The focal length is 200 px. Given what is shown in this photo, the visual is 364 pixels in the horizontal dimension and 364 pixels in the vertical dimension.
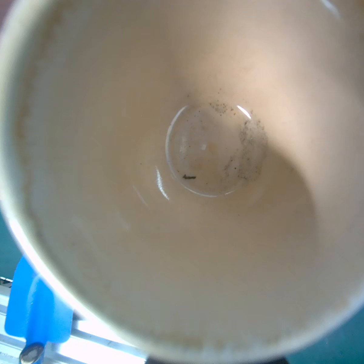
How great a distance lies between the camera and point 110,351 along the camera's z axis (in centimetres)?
21.9

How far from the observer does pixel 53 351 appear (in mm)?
233

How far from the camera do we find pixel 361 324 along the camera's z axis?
0.16m

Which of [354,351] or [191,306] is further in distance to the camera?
[354,351]

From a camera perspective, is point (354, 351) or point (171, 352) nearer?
point (171, 352)

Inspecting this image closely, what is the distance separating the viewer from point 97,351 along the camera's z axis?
0.727 ft

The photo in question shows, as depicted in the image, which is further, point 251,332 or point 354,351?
point 354,351

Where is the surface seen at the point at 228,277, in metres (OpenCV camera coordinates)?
(0.015, 0.028, 0.066)

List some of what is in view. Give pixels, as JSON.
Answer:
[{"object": "wide yellowish-tan glazed mug", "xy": [138, 251]}]

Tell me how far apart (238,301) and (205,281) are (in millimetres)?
11

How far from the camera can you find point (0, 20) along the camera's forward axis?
0.20m

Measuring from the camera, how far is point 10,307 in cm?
22.1

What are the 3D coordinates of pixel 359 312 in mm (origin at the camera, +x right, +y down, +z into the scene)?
(148, 102, 157)

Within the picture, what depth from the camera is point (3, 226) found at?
0.23m

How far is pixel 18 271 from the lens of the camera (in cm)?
21.6

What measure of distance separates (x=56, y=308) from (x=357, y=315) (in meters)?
0.27
